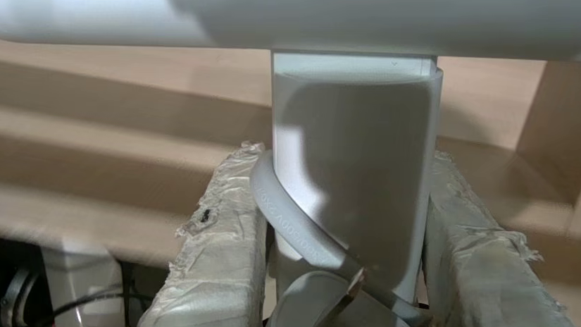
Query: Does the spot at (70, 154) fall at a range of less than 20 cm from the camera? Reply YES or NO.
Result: NO
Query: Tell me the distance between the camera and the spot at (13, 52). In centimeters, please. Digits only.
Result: 42.6
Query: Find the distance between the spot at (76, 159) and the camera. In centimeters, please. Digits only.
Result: 30.7
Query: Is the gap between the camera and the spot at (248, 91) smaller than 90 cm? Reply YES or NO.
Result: YES
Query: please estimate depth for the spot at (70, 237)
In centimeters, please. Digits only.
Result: 24.6
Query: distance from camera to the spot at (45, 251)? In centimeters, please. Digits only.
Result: 51.9
